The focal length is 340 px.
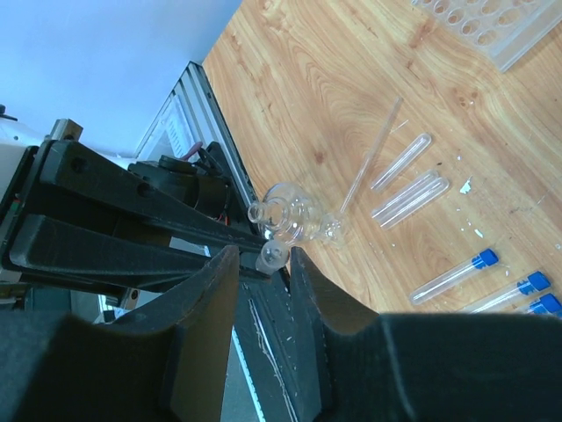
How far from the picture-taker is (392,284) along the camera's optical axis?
0.342 m

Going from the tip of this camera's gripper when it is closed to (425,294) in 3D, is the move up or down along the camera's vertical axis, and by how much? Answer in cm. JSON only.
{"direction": "down", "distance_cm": 6.1}

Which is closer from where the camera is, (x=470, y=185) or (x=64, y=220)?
(x=64, y=220)

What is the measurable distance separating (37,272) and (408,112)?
13.32 inches

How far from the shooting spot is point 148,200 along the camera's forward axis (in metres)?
0.176

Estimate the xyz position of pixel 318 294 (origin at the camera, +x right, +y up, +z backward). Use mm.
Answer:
(11, -23, -91)

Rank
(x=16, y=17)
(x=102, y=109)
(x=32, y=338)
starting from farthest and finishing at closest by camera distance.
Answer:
(x=102, y=109) > (x=16, y=17) > (x=32, y=338)

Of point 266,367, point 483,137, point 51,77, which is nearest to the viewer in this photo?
point 483,137

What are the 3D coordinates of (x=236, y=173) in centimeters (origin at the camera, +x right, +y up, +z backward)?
(-6.5, 5.5, -53.4)

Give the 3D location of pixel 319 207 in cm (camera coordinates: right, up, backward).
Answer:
(5.0, 0.1, -41.7)

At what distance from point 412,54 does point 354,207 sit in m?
0.172

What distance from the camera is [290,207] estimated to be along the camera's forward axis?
39.1 cm

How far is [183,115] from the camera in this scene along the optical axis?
670 mm

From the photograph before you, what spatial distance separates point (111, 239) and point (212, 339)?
0.093m

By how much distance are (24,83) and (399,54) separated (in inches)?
23.82

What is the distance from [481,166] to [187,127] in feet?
1.687

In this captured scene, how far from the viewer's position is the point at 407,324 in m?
0.033

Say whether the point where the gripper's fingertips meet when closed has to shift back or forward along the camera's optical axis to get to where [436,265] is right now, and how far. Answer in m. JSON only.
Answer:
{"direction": "forward", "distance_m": 0.167}

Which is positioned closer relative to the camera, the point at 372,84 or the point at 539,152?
the point at 539,152

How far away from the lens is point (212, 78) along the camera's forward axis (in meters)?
0.618

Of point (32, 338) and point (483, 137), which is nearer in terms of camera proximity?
point (32, 338)

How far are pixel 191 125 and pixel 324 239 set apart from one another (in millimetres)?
373

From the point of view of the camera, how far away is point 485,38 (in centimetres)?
30.7

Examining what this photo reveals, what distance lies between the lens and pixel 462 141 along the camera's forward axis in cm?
31.1

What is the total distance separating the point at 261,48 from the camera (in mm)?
528

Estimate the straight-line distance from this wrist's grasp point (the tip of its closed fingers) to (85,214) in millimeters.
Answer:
94

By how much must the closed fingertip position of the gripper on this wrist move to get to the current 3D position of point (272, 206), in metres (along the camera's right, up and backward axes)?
(0.000, 0.022, -0.232)
